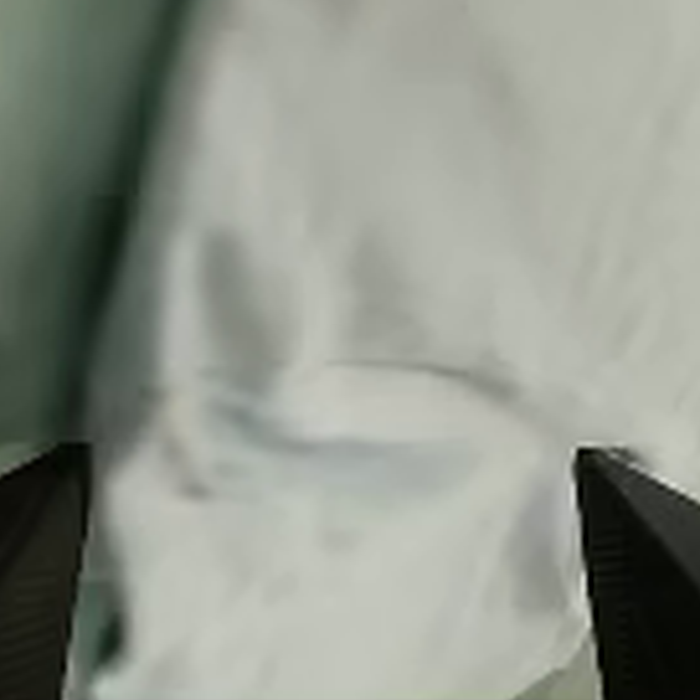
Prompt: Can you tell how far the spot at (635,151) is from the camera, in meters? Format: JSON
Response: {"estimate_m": 0.26}

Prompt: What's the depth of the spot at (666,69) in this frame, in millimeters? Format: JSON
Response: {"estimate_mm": 252}

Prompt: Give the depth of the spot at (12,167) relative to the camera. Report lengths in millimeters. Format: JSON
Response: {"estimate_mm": 150}

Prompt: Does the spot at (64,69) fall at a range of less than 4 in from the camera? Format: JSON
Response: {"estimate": false}

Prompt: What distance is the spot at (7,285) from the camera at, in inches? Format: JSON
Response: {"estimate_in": 6}

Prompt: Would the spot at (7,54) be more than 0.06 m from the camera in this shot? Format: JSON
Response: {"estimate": true}

